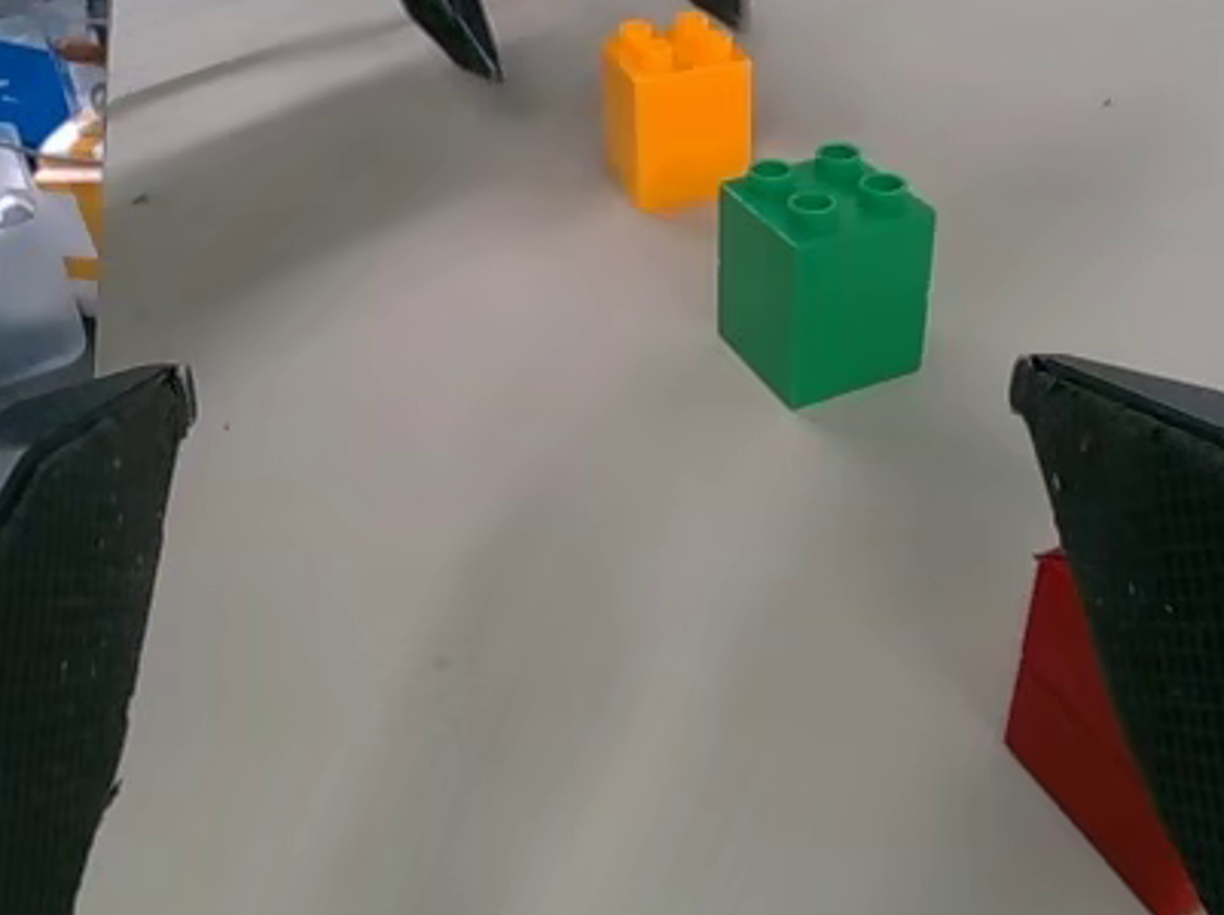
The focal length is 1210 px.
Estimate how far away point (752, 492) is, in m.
0.222
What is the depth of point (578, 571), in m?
0.208
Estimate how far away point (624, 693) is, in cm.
18.6
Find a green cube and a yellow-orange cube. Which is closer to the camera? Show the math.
Green cube: at (825, 242), depth ≈ 22.5 cm
Yellow-orange cube: at (676, 83), depth ≈ 30.0 cm
Compare the depths: 22.5 < 30.0
Closer to the camera: green cube
